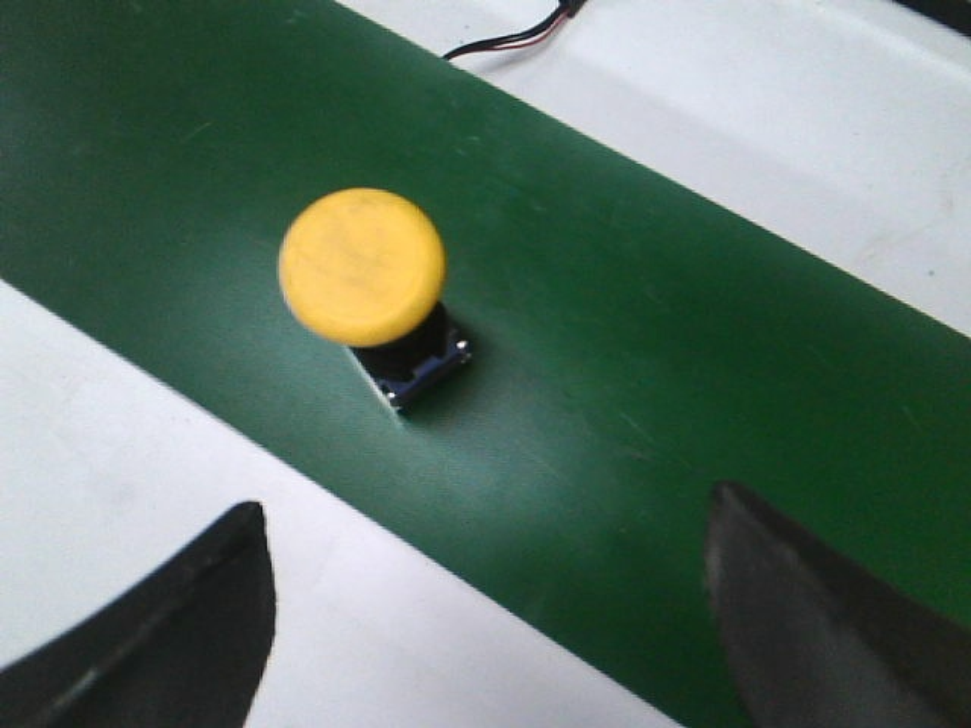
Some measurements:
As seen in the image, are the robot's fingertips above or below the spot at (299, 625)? In the image, the robot's fingertips are above the spot at (299, 625).
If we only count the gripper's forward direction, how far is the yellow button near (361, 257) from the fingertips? The yellow button near (361, 257): 0.050 m.
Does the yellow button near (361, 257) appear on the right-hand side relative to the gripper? nope
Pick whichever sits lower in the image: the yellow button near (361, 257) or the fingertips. The fingertips are lower in the image.
